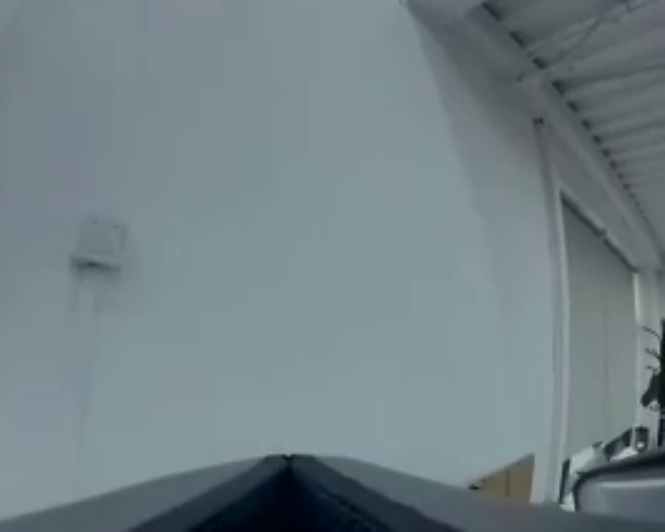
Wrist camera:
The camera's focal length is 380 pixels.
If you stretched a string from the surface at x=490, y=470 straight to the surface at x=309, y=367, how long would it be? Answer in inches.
34.7 in.
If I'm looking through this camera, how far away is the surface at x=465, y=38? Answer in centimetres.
158.5 cm.
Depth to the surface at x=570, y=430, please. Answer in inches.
87.8 in.
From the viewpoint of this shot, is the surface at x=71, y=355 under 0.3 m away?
No.
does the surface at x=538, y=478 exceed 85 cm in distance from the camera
Yes.
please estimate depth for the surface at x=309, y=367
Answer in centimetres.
79.0 cm.
